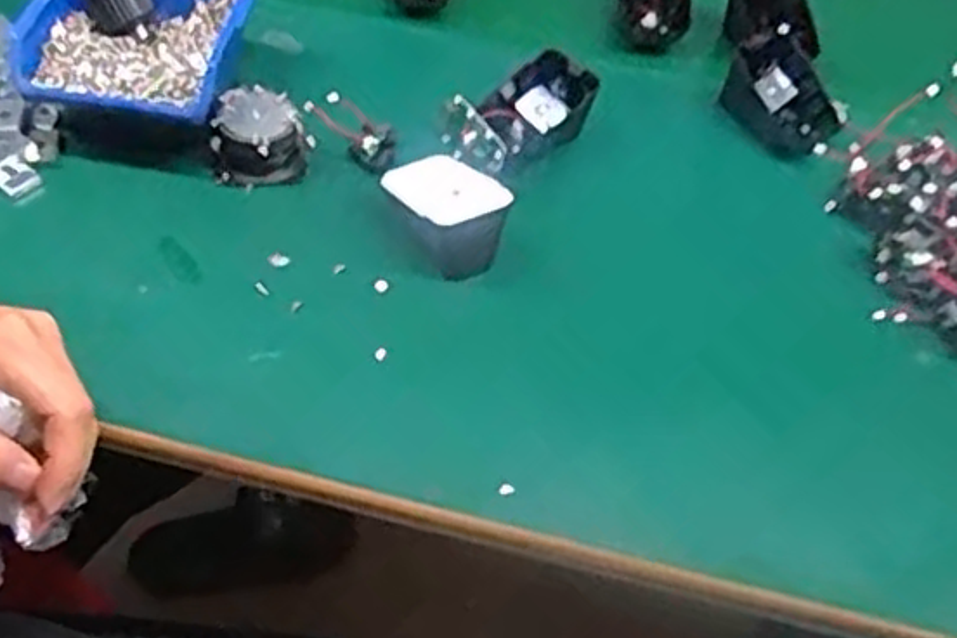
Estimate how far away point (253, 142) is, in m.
0.56
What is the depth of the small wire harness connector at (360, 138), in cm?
58.5
